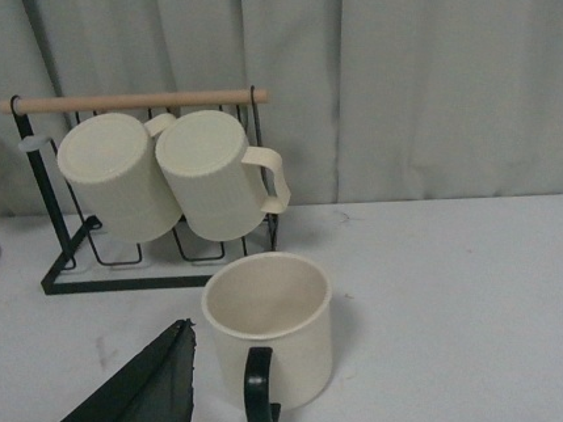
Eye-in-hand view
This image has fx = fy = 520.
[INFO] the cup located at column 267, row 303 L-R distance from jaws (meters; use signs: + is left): 0.07
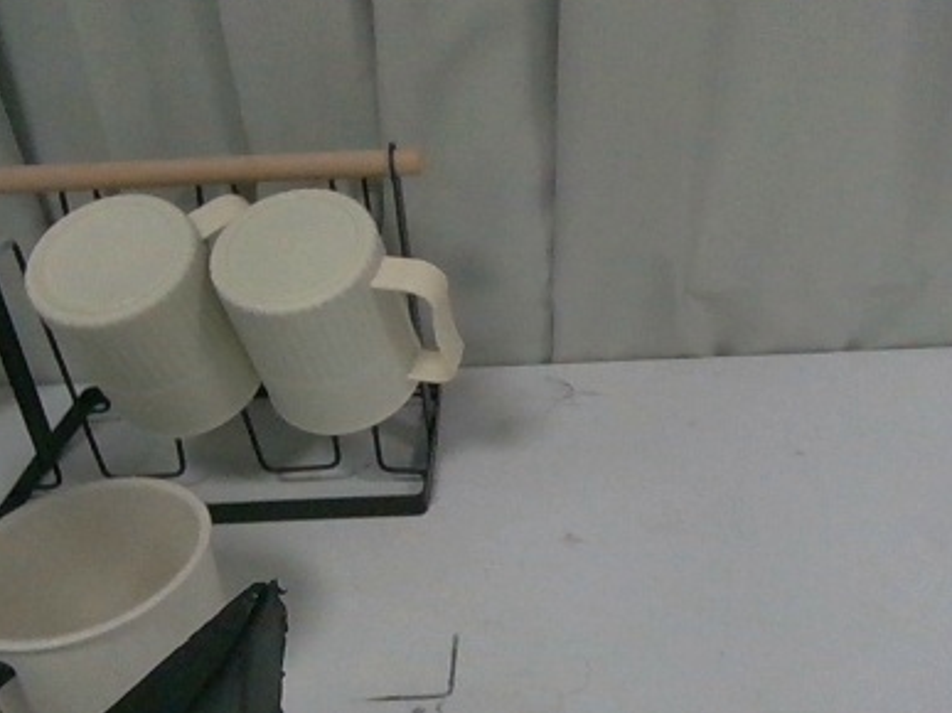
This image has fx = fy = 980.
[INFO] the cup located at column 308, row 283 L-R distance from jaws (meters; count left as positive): 0.12
